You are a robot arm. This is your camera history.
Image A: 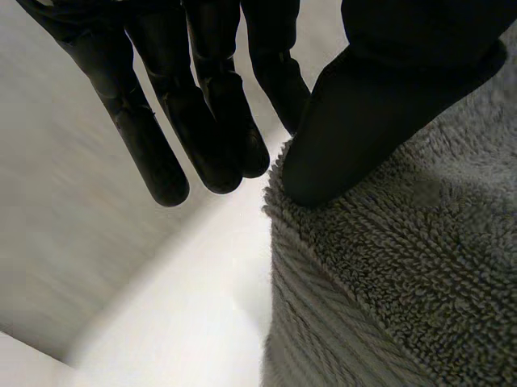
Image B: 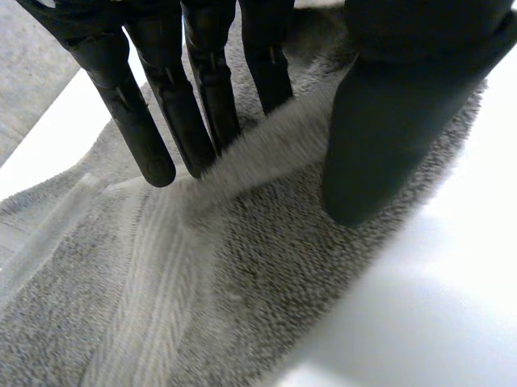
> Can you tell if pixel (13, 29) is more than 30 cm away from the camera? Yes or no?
Yes.
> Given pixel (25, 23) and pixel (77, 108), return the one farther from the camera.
pixel (25, 23)
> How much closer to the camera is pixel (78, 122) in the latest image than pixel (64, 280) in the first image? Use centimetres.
10.0
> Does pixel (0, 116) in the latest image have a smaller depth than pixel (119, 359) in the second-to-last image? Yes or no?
No.
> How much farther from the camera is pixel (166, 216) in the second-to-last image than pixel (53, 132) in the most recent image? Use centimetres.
10.6
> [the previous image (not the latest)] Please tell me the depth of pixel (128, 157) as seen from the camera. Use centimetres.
55.3
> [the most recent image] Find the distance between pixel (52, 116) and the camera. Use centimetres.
55.9
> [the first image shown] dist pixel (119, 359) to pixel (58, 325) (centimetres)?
19.0
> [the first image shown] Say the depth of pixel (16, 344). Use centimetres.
50.6
